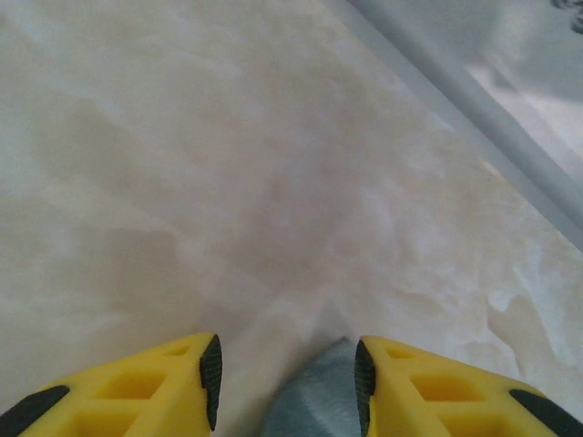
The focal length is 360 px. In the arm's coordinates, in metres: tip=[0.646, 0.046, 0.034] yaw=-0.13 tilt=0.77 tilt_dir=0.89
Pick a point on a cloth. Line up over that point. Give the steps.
Cloth: pixel (314, 401)
Going straight down, the gripper lands at: (271, 346)
Offset right in the image ≈ 0.014 m
Offset up in the image ≈ -0.016 m
Image right, in the arm's axes = (cos(yaw), sin(yaw)) = (cos(-0.13), sin(-0.13)) = (0.992, -0.130)
Image up, in the arm's axes = (-sin(yaw), cos(yaw)) = (0.130, 0.992)
Move = offset right × image right + offset up × image up = 0.014 × (0.992, -0.130) + (-0.016) × (0.130, 0.992) = (0.012, -0.018) m
Target = tip + move = (0.646, 0.046) + (0.012, -0.018) = (0.658, 0.028) m
Length of the move = √(0.012² + (-0.018)²) = 0.022 m
Already lined up (within 0.02 m)? 0.022 ≥ 0.02, so no
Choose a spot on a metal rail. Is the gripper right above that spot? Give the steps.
Metal rail: pixel (474, 100)
Going straight down, the gripper lands at: (271, 346)
Offset right in the image ≈ 0.094 m
Offset up in the image ≈ 0.098 m
Image right, in the arm's axes = (cos(yaw), sin(yaw)) = (cos(-0.13), sin(-0.13)) = (0.992, -0.130)
Image up, in the arm's axes = (-sin(yaw), cos(yaw)) = (0.130, 0.992)
Move = offset right × image right + offset up × image up = 0.094 × (0.992, -0.130) + 0.098 × (0.130, 0.992) = (0.106, 0.085) m
Target = tip + move = (0.646, 0.046) + (0.106, 0.085) = (0.752, 0.131) m
Length of the move = √(0.106² + 0.085²) = 0.136 m
Lined up (within 0.02 m)? 0.136 ≥ 0.02, so no
